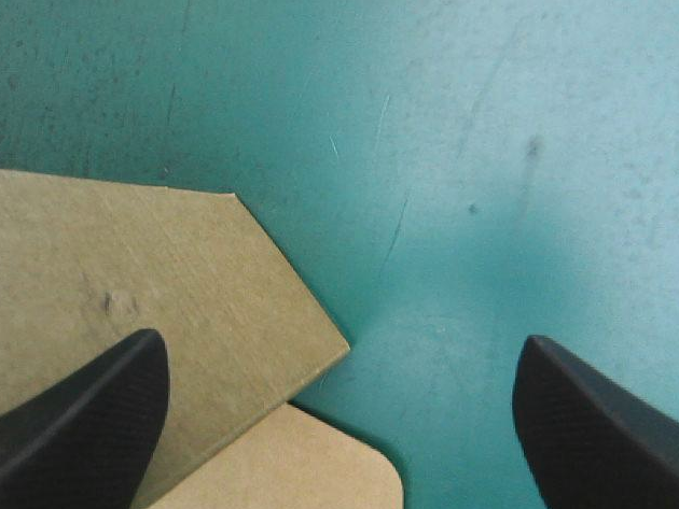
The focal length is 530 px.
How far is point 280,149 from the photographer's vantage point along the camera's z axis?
27.8cm

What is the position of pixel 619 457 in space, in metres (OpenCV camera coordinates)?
(0.043, 0.031, 0.084)

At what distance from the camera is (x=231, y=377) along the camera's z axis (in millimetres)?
176

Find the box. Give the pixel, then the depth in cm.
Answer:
[154,277], 18.2 cm

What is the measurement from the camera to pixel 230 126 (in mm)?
286

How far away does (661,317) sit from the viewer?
0.230 metres

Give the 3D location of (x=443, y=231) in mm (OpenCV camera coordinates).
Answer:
(50, -11, 254)

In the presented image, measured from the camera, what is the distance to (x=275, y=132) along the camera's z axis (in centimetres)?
27.8

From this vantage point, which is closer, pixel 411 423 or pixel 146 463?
pixel 146 463

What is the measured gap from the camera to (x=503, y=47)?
0.239 metres

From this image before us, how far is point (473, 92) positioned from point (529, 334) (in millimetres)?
114

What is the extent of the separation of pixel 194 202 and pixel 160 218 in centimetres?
3.6

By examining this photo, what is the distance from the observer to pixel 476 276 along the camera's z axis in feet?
0.824

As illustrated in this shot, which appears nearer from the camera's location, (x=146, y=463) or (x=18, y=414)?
(x=18, y=414)

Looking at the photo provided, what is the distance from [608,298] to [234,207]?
0.181 meters

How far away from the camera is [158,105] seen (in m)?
0.299

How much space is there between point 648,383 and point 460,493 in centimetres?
10.0

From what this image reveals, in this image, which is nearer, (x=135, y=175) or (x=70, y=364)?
(x=70, y=364)
